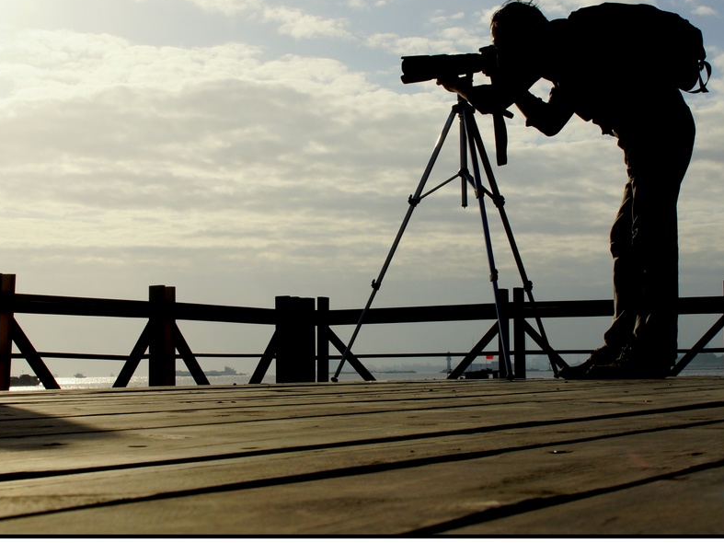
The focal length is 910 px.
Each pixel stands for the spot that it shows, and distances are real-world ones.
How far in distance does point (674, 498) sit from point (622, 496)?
0.22 feet

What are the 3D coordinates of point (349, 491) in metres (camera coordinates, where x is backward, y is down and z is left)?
(-1.24, 0.30, 0.02)

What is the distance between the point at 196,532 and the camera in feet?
3.41

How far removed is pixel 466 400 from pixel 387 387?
1.49 meters

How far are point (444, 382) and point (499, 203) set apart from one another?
137cm

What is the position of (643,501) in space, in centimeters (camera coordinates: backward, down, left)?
(-115, 29, -36)

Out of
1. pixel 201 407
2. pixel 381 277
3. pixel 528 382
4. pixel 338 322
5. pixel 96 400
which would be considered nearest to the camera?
pixel 201 407

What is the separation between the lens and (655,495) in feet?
3.91

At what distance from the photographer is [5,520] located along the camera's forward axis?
3.64ft

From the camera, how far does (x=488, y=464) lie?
149 cm

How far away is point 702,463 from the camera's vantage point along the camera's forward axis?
1.47 metres

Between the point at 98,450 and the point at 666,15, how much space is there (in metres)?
4.22

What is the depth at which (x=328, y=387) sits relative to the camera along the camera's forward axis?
499cm

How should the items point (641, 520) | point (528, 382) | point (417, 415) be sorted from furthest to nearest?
1. point (528, 382)
2. point (417, 415)
3. point (641, 520)

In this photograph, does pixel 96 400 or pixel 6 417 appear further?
pixel 96 400

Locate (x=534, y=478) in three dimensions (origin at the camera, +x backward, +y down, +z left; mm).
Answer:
(-1328, 302, -252)

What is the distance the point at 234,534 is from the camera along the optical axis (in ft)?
3.38

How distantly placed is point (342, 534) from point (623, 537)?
312 mm

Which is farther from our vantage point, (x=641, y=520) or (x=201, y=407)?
(x=201, y=407)

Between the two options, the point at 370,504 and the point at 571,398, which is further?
the point at 571,398

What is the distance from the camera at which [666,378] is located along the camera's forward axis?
5.21 m

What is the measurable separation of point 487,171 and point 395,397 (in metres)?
2.81

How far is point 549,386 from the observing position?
4552 millimetres
